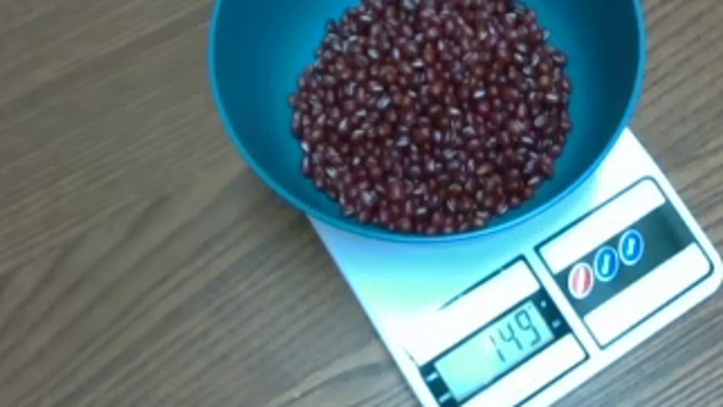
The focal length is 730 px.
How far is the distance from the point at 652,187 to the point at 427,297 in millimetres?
118

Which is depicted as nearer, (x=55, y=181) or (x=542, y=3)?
(x=542, y=3)

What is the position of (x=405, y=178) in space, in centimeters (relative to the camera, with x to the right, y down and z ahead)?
(2.0, -1.1, 31.7)

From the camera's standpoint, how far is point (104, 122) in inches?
16.16

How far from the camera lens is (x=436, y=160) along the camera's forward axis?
12.44 inches

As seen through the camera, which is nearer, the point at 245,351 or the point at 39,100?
the point at 245,351

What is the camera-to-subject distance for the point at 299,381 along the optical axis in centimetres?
34.8

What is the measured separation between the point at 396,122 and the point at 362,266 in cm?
6.7

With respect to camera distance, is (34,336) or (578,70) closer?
(578,70)

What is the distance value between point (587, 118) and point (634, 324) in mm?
96

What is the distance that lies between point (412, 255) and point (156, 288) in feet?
0.420

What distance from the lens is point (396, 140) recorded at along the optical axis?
1.051ft

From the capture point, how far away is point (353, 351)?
1.141 feet

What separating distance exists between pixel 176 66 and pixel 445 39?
0.525ft

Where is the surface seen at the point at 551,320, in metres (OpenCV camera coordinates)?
(0.086, 0.053, 0.321)

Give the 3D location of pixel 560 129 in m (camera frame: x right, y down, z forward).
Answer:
(0.090, -0.033, 0.319)

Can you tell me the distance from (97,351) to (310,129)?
5.83 inches

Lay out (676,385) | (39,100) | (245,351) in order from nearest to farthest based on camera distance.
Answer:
1. (676,385)
2. (245,351)
3. (39,100)

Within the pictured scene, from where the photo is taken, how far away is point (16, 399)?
36.7 cm

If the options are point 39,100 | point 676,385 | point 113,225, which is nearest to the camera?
point 676,385

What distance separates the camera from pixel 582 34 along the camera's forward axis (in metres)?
0.319

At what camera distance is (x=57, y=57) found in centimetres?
42.9

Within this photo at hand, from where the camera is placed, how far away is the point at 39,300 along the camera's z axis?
382mm
